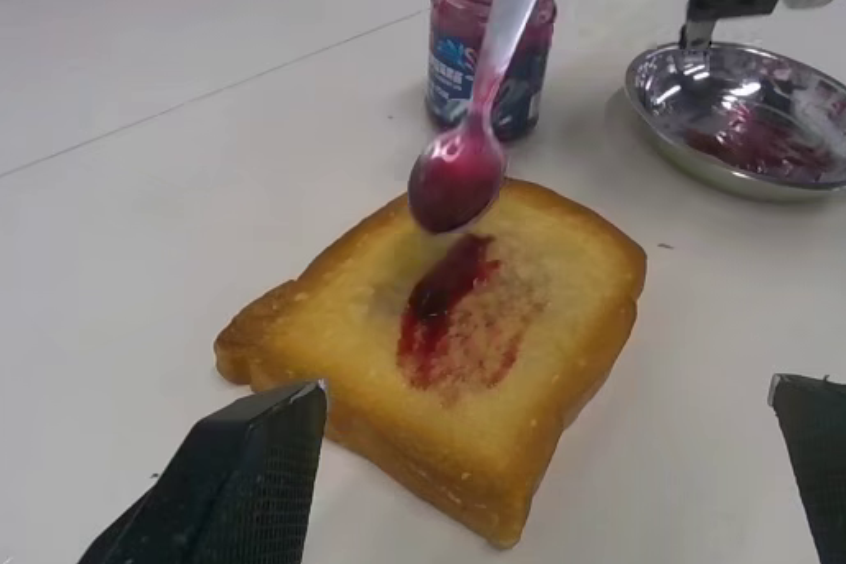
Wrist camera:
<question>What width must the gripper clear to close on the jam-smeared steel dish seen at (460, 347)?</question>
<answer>~10.6 cm</answer>
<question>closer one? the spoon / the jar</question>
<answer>the spoon</answer>
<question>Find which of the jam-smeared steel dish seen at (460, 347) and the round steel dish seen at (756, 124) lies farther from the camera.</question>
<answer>the round steel dish</answer>
